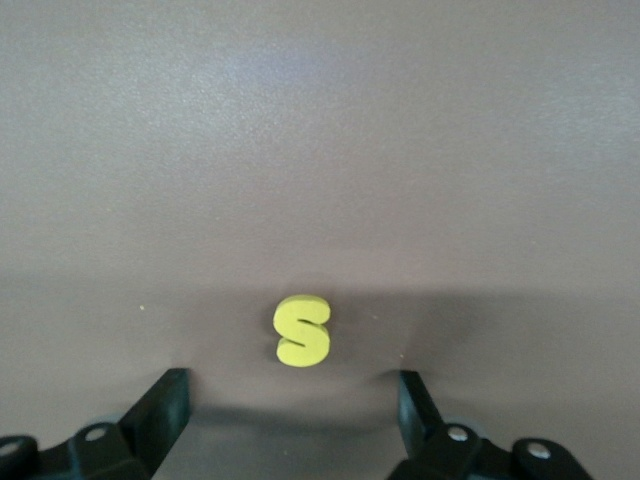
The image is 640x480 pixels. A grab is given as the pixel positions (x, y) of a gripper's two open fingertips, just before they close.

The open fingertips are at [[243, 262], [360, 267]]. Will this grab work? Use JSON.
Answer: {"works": false, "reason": "misses"}

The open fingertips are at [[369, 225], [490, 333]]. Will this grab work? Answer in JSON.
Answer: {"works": false, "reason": "misses"}

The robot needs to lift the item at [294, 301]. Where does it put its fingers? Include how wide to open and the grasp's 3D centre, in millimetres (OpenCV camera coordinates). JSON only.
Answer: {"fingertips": [[244, 328], [359, 327]], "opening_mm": 43, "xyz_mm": [-8, 32, 144]}

